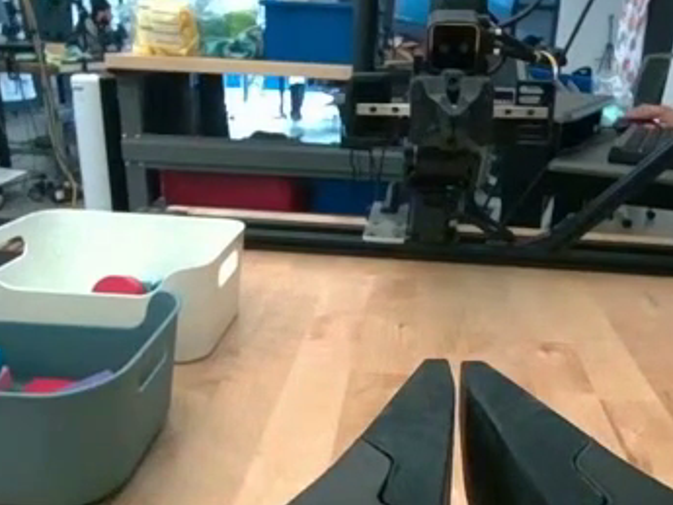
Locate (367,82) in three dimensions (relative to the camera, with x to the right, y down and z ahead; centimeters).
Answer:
(3.0, -15.1, 57.4)

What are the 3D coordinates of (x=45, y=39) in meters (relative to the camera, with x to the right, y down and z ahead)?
(-1.753, -1.287, 4.093)

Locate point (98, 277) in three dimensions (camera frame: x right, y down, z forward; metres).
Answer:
(-0.226, 0.025, 0.629)

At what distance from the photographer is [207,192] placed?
111.39 inches

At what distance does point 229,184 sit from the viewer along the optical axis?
9.198 ft

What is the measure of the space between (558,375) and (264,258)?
377mm

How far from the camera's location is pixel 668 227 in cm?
91.6

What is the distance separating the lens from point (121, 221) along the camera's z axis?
2.013 feet

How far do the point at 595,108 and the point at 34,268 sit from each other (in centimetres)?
114.1

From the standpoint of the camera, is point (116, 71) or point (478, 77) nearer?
point (478, 77)

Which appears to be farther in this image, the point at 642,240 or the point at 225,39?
the point at 225,39

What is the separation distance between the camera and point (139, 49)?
2.734 m

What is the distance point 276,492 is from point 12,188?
4.461 metres

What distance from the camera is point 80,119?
2.756m

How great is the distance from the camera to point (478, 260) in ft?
2.433

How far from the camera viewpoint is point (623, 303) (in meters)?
0.631

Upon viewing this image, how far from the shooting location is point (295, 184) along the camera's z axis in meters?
2.756

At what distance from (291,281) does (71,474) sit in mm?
369

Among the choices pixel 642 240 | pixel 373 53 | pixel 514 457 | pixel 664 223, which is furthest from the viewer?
pixel 373 53

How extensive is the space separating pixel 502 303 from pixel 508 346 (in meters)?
0.100

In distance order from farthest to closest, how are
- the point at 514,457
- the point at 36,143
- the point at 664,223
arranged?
1. the point at 36,143
2. the point at 664,223
3. the point at 514,457

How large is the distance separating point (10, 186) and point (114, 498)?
168.27 inches

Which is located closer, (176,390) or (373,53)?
(176,390)
